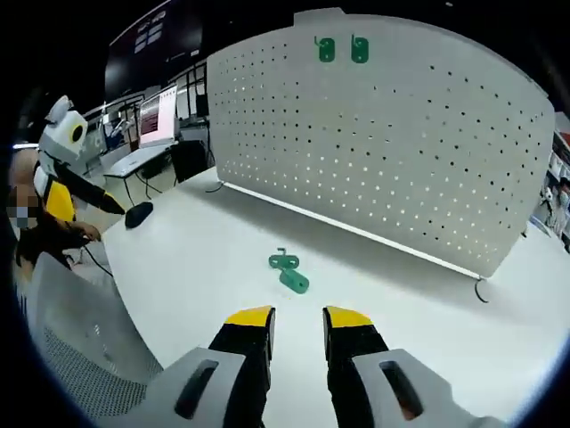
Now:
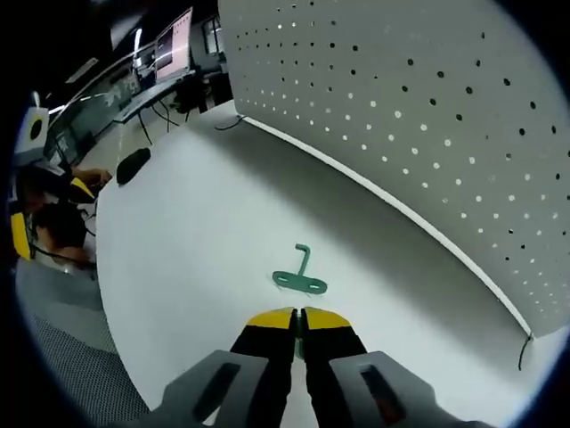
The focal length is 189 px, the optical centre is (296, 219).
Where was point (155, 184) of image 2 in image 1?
[166, 228]
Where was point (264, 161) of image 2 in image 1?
[247, 211]
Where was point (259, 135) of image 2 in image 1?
[239, 195]
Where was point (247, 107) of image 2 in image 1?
[227, 174]
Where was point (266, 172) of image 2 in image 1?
[250, 216]
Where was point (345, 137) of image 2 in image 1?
[295, 189]
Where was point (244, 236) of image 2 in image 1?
[246, 250]
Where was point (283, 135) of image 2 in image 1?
[256, 193]
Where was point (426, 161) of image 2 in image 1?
[340, 191]
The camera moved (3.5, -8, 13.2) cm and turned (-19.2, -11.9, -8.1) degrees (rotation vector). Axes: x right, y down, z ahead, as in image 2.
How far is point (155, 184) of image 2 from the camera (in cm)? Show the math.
Same point in image 1: (166, 228)
Lens distortion: too large to triangulate
Estimated depth ≈ 25.0 cm
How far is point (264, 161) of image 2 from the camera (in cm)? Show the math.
Same point in image 1: (247, 211)
Lens distortion: small
Without the rotation = (247, 211) rotated by (19.2, 11.9, 8.1) degrees = (292, 141)
Shift in x = 292 − 264 = 28 px
Pixels from centre = 292 − 296 = -4 px
Depth = (focal length × move right − pixels from centre × move ahead) / shift = (189 × 3.5 − (-4) × 13.2) / 28 = (661.5 − (-52.8)) / 28 = 714.3 / 28 = 25.5 cm
